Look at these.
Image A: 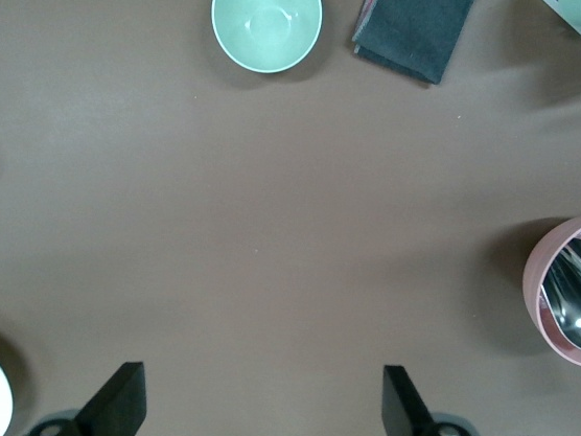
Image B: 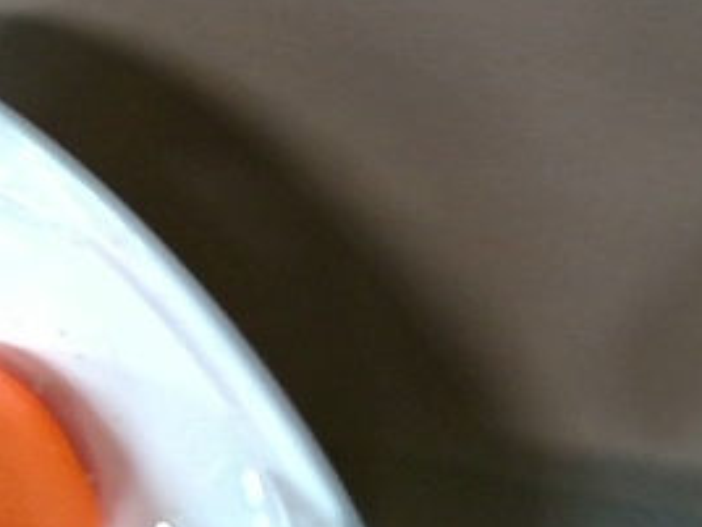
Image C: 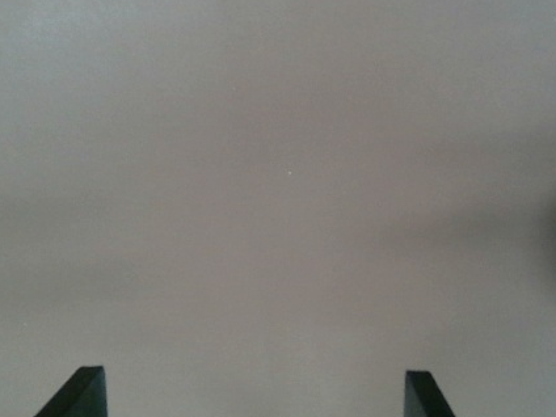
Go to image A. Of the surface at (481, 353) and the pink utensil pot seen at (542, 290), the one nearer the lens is the pink utensil pot seen at (542, 290).
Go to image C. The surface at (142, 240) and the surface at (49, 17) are 25.3 cm apart.
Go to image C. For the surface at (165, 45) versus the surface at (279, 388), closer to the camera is the surface at (165, 45).
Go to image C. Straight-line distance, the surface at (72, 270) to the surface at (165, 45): 28.4 cm.
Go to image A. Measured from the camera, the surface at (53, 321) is 57.9 cm away.
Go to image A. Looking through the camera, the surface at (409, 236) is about 54.6 cm away.
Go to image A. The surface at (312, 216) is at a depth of 54.2 cm.
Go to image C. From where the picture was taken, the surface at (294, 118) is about 53.2 cm away.
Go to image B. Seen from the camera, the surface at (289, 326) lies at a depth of 18.2 cm.
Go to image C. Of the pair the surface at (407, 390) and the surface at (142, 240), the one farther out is the surface at (142, 240).
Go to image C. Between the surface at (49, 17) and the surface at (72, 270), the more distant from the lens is the surface at (72, 270).
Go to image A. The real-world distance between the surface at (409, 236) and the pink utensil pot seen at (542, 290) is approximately 17.7 cm.
